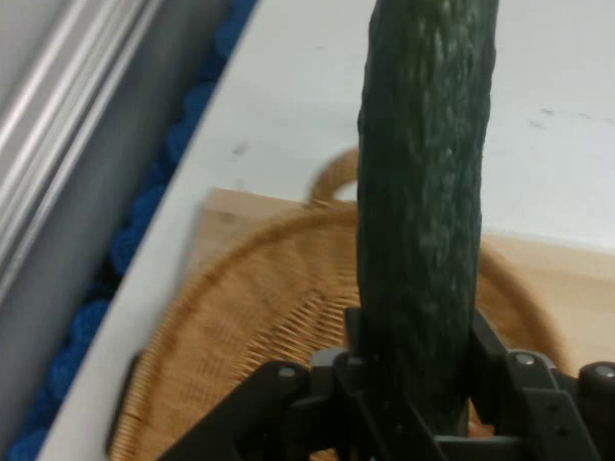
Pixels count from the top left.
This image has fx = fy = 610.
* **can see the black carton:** No.
* **can see the basket:** Yes.
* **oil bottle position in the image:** Oil bottle not visible.
* **the spot at (453, 174) → the spot at (15, 375) length (millimetres):** 578
* **pixel of the cucumber:** (425, 201)
* **the spot at (308, 122) distance from lens (millimetres):** 537
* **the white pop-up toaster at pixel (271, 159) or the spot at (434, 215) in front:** White pop-up toaster not visible.
